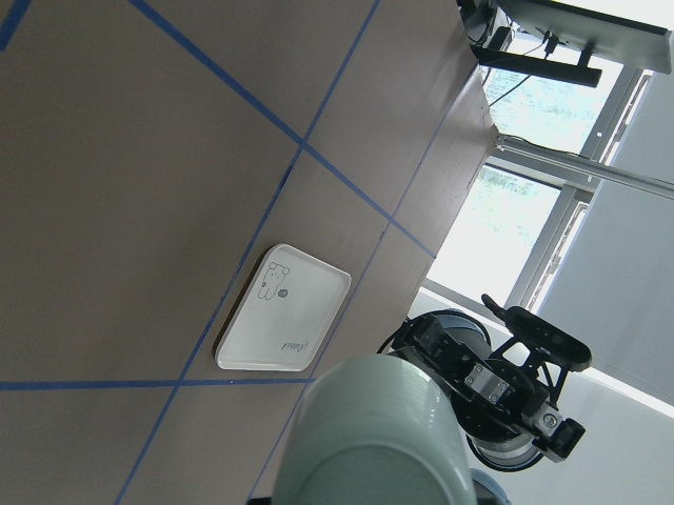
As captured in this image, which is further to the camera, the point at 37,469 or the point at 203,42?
the point at 37,469

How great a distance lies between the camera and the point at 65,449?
598mm

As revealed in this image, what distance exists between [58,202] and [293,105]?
32.9cm

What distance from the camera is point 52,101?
1.394 feet

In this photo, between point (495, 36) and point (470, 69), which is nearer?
point (470, 69)

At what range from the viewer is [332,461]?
134 millimetres

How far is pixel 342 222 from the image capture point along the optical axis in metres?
0.907

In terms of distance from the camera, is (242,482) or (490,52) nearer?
(242,482)

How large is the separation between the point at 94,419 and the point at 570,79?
116.0cm

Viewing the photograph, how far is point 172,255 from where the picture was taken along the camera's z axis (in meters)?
0.608

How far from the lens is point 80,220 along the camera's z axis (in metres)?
0.492

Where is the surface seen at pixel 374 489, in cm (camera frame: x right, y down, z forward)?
(1.0, 6.2, 12.8)

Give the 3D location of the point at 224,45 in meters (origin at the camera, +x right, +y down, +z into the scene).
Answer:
(-0.125, -0.232, 0.543)

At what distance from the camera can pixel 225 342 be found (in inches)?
30.00

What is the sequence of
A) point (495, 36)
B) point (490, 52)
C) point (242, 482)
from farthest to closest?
point (495, 36) → point (490, 52) → point (242, 482)

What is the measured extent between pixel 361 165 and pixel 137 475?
2.023 ft

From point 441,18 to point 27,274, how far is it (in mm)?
783

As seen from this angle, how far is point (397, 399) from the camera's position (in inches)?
6.21

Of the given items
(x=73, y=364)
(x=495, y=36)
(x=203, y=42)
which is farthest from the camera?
(x=495, y=36)

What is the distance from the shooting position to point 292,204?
760 millimetres

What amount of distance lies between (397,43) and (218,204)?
1.380 feet

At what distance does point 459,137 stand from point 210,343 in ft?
2.565

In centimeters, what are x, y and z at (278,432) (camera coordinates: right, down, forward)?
(-12.6, 38.6, 105.6)
